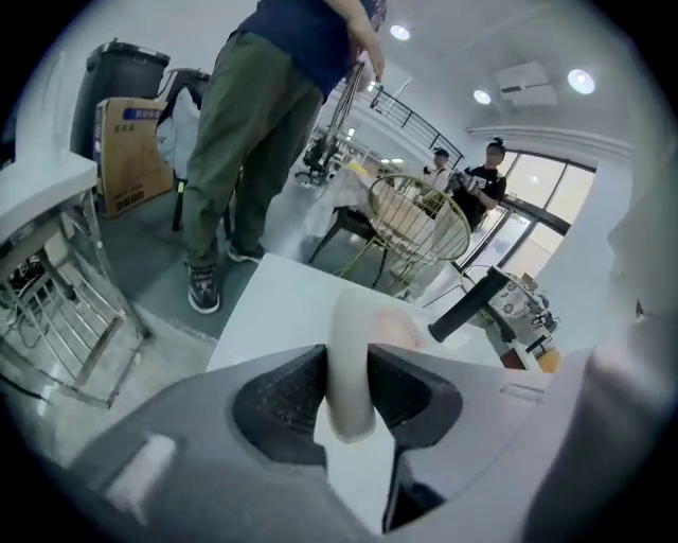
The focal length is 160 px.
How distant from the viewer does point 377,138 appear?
4.465m

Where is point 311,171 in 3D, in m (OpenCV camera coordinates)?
(-0.673, -2.208, 3.329)

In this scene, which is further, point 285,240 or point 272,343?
point 285,240

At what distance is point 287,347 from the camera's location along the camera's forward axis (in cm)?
16.8

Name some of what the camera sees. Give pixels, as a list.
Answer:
- wire chair (418,224)
- cardboard box (132,154)
- bystander (249,139)

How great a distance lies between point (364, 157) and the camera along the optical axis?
4796mm

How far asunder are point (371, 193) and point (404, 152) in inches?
221.63

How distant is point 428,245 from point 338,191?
2.031 feet

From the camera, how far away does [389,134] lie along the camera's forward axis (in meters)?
4.214

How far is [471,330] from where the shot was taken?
1.268ft

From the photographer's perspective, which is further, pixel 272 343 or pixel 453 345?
pixel 453 345

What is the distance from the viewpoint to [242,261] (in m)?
0.835

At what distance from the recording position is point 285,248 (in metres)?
1.117

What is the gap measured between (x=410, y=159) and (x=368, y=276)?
18.262 feet

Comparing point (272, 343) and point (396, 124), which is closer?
point (272, 343)

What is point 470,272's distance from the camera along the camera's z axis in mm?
3723

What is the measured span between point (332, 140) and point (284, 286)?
3.735 metres

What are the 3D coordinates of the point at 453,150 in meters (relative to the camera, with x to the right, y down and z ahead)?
(4.106, -4.261, 4.302)
